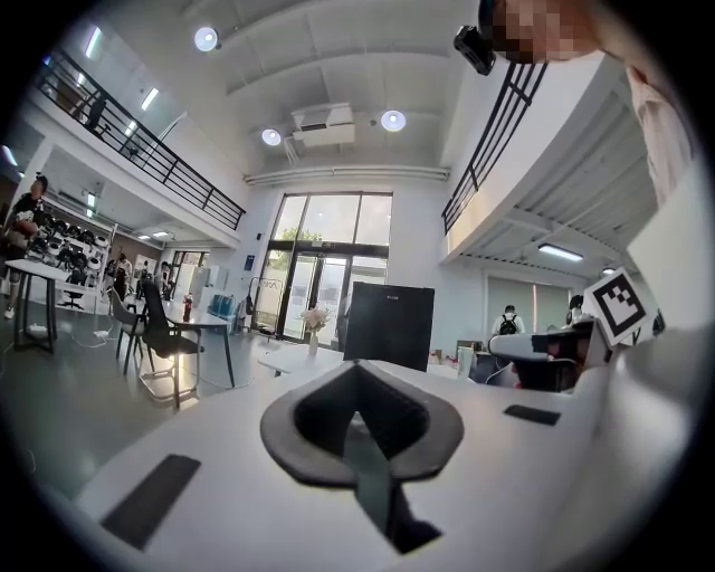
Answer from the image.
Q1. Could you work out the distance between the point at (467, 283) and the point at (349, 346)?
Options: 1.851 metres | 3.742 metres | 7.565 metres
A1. 3.742 metres

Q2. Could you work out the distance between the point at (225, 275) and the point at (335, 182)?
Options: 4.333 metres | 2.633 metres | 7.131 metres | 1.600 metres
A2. 4.333 metres

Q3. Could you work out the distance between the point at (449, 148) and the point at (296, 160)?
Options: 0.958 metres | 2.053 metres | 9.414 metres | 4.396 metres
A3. 4.396 metres

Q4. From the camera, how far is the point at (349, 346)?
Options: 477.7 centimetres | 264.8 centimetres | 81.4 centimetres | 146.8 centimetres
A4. 81.4 centimetres

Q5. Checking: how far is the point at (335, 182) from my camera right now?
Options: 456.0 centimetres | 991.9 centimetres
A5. 456.0 centimetres

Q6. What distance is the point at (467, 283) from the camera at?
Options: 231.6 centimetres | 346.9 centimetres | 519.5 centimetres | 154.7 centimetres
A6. 346.9 centimetres

